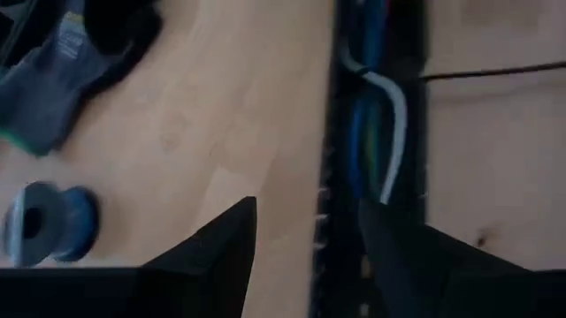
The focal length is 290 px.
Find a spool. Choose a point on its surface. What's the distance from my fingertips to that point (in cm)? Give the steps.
Where the fingertips would meet: at (311, 211), depth ≈ 11.0 cm
Spool: at (51, 222), depth ≈ 22.4 cm
Ahead = object depth - fingertip depth = 22.4 - 11.0 = 11.4 cm
Right of the fingertips ≈ -19.5 cm
Down from the fingertips ≈ 2.9 cm
Total distance = √(ahead² + right² + down²) = √(11.4² + (-19.5)² + 2.9²) = 22.8 cm
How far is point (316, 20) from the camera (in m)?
0.22
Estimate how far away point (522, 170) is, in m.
0.15
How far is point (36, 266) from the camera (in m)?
0.23
